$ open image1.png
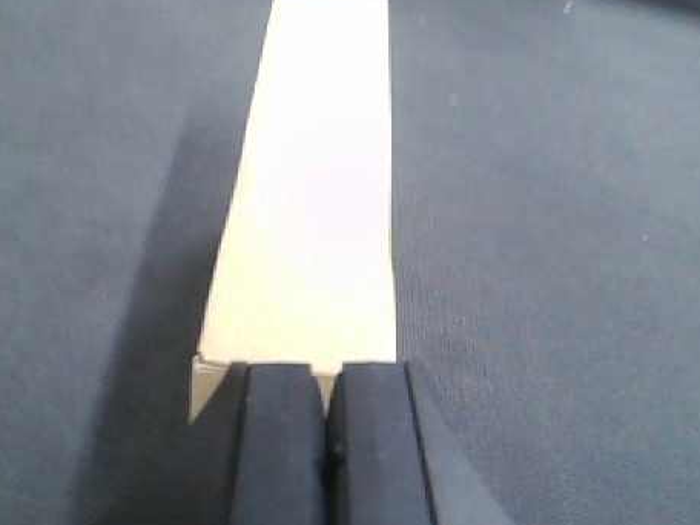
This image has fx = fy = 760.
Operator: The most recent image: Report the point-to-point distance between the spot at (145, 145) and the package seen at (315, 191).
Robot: roughly 259 millimeters
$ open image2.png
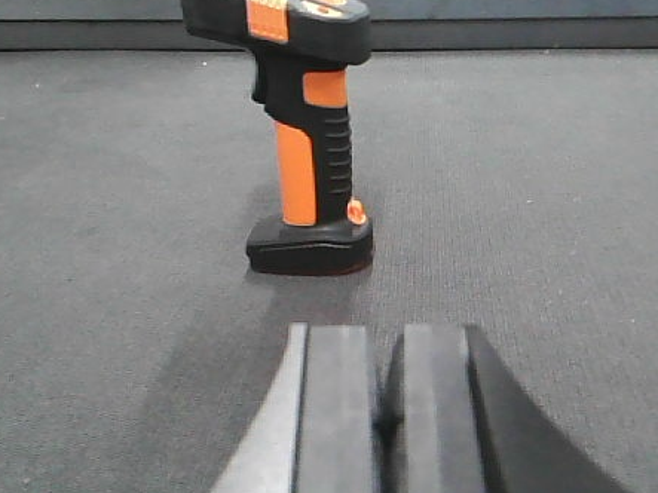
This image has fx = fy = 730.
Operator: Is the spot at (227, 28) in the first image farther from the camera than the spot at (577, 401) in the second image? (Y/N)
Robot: Y
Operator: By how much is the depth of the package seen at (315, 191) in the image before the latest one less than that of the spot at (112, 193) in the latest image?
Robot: 301 millimeters
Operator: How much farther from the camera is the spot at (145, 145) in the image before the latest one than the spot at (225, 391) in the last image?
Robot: 136 millimeters
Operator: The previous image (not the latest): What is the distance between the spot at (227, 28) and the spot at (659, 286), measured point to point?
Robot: roughly 388 millimeters
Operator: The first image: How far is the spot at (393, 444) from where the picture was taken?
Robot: roughly 103 millimeters
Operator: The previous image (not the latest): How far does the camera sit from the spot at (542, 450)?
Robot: roughly 404 millimeters
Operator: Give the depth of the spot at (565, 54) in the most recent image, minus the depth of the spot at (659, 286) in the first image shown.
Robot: 333 millimeters
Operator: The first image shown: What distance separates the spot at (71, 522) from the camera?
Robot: roughly 316 millimeters
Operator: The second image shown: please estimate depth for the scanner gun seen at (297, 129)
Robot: roughly 411 millimeters
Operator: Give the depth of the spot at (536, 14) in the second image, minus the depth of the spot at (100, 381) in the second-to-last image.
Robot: 523 millimeters
